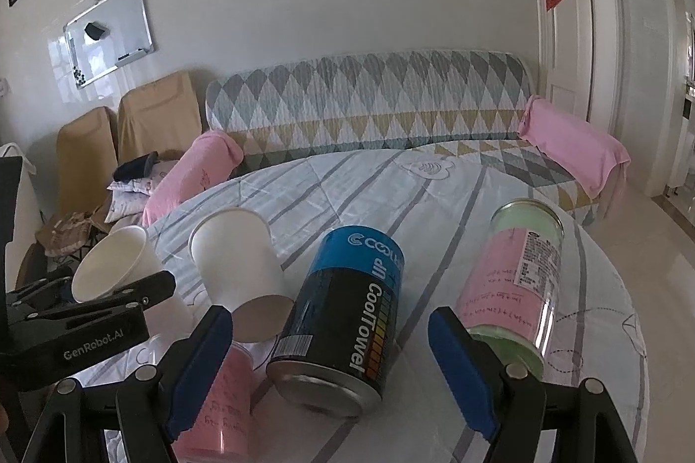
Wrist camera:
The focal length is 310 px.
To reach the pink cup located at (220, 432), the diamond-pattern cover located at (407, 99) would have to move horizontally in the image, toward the left.
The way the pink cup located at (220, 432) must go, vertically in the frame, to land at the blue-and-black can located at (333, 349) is up.
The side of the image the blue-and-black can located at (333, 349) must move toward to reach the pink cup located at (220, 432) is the left.
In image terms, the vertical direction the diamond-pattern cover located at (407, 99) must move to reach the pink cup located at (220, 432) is down.
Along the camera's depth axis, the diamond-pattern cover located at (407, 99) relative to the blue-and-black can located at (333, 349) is farther.
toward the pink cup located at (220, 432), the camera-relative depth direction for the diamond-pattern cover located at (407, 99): closer
